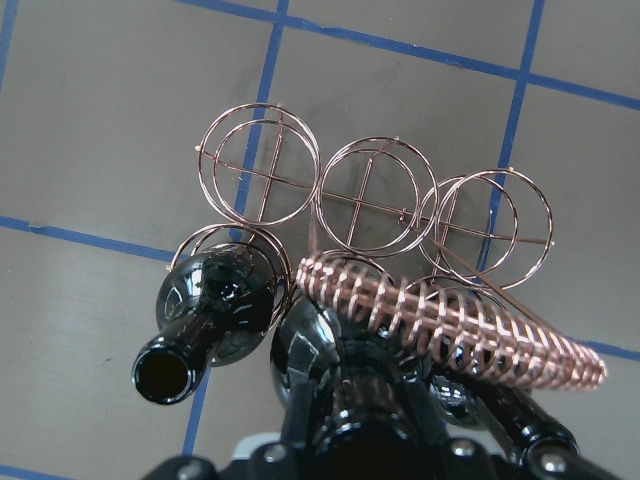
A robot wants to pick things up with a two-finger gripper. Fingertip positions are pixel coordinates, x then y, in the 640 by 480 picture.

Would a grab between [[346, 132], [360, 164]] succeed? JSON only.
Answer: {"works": true}

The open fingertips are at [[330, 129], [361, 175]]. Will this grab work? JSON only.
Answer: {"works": true}

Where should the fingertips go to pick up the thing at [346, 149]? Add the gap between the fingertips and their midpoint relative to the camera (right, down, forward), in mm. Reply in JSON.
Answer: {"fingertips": [[338, 137], [356, 165]], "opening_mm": 31, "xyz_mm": [20, -79, 429]}

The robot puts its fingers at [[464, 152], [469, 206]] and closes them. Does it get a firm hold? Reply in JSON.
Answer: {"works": true}

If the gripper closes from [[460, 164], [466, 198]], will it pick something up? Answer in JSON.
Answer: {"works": true}

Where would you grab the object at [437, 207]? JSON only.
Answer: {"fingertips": [[460, 165], [468, 195]]}

